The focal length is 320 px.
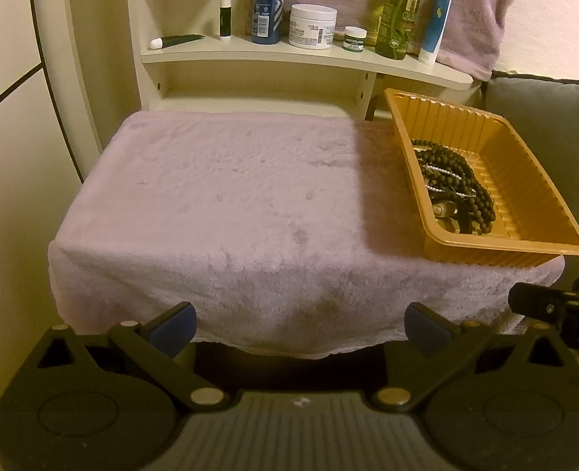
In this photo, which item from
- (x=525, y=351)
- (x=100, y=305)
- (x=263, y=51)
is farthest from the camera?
(x=263, y=51)

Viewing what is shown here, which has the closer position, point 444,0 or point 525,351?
point 525,351

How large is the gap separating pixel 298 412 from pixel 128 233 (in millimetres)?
276

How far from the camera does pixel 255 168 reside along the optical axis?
35.0cm

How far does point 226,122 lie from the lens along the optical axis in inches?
16.17

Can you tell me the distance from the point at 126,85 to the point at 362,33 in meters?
0.414

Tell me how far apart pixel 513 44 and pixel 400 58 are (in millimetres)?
287

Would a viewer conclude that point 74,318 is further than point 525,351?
Yes

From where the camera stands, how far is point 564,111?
296 millimetres

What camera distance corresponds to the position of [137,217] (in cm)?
29.3

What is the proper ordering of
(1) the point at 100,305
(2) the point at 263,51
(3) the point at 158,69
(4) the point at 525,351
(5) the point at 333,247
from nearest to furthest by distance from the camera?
(4) the point at 525,351 → (5) the point at 333,247 → (1) the point at 100,305 → (2) the point at 263,51 → (3) the point at 158,69

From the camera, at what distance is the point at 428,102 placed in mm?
390

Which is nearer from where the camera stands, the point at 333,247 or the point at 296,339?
the point at 333,247

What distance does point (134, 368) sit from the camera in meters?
0.072

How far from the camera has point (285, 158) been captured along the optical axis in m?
0.366

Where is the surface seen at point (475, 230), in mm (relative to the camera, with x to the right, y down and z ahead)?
(210, -5, 319)

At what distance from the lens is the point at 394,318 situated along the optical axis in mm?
331

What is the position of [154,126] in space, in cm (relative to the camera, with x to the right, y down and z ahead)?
(-18.7, -14.8, 39.5)

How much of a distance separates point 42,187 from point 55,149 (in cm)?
7.3

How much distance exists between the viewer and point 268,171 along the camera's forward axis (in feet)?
1.143

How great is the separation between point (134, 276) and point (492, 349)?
295 millimetres

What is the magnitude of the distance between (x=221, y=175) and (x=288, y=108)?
19.3cm

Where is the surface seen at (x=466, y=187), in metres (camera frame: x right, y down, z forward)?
(0.190, -0.051, 0.305)
